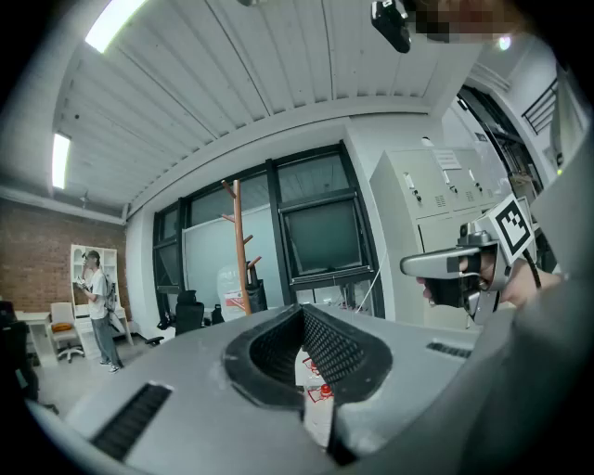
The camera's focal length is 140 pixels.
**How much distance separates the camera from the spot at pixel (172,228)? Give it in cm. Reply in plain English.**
Looking through the camera, the spot at pixel (172,228) is about 212.9 cm away.

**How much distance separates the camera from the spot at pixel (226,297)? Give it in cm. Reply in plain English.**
Looking through the camera, the spot at pixel (226,297) is about 88.9 cm away.

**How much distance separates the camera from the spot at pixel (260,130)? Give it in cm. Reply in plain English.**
Looking through the camera, the spot at pixel (260,130) is about 137.5 cm away.

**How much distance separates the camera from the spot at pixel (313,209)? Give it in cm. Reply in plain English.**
Looking through the camera, the spot at pixel (313,209) is about 155.8 cm away.

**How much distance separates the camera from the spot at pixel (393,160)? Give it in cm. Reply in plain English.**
Looking through the camera, the spot at pixel (393,160) is about 66.9 cm away.

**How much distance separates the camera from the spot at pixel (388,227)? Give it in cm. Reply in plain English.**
Looking through the camera, the spot at pixel (388,227) is about 91.7 cm away.

